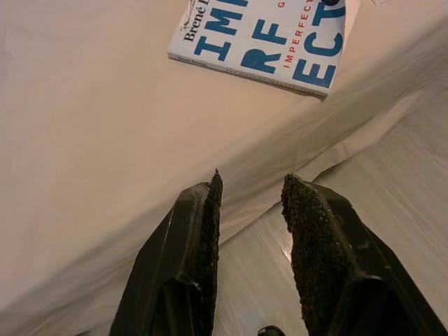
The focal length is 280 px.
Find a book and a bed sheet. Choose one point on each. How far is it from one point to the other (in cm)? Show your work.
Book: at (278, 42), depth ≈ 32.7 cm
Bed sheet: at (113, 126), depth ≈ 34.2 cm
Gap across the image ≈ 22.0 cm
Depth gap = 34.2 - 32.7 = 1.5 cm
Straight-line distance = sqrt(gap across the image^2 + depth gap^2) = sqrt(22.0^2 + 1.5^2) = 22.1 cm
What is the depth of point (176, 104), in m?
0.34
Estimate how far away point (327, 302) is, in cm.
6.7
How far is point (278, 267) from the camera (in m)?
0.67
